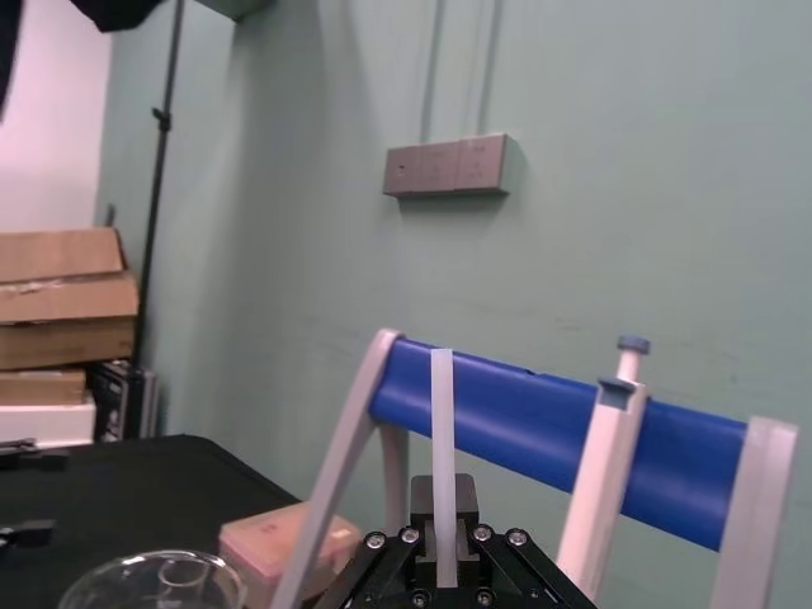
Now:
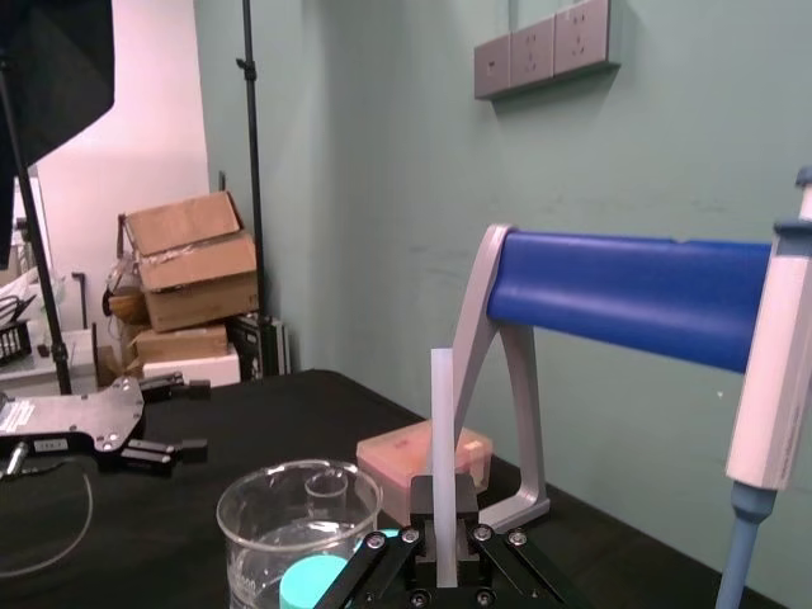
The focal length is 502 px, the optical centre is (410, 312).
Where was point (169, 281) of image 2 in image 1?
[26, 314]
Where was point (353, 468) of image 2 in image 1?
[217, 560]
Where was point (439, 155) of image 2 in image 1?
[343, 236]
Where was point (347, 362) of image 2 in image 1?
[219, 425]
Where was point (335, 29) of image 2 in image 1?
[259, 99]
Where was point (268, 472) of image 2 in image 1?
[123, 562]
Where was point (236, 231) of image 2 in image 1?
[118, 271]
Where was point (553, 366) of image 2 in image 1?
[427, 452]
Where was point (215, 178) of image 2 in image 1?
[102, 210]
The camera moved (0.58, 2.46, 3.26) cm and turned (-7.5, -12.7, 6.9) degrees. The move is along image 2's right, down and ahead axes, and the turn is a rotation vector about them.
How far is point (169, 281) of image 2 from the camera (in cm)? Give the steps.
In image 1: (26, 314)
Lens distortion: small
With the camera's turn undone = (26, 314) rotated by (7.5, 12.7, -6.9) degrees = (177, 286)
Parallax in x = 177 - 169 = 8 px, too small to triangulate
Depth ~ 173.0 cm
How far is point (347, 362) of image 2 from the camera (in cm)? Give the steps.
In image 1: (219, 425)
Lens distortion: small
With the camera's turn undone = (219, 425) rotated by (7.5, 12.7, -6.9) degrees = (351, 367)
Parallax in y = 367 - 362 = 5 px, too small to triangulate
Depth ~ 151.0 cm
